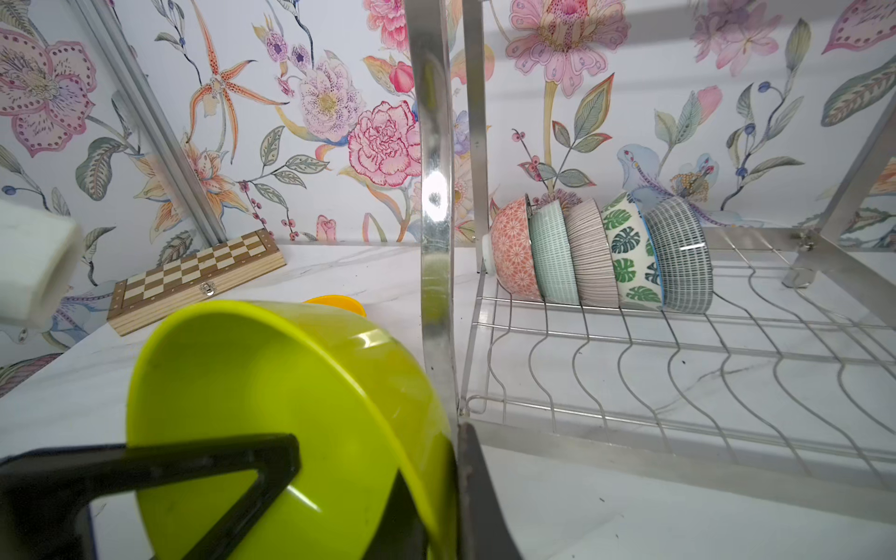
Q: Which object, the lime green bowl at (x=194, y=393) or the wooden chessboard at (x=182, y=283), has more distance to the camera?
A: The wooden chessboard
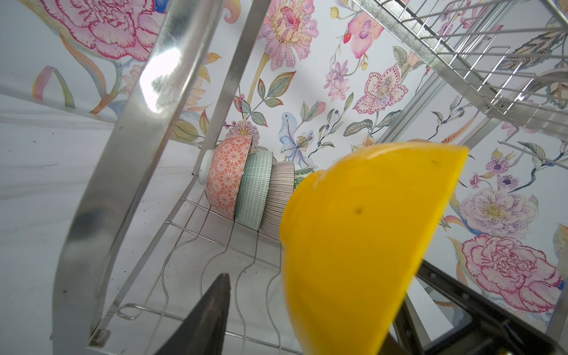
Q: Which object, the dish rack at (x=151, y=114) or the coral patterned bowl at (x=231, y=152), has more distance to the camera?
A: The coral patterned bowl
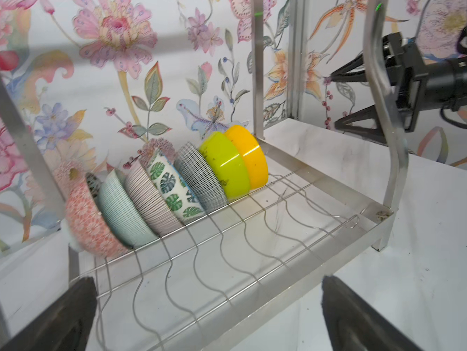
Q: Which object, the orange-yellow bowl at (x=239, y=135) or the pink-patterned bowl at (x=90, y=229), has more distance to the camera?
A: The orange-yellow bowl
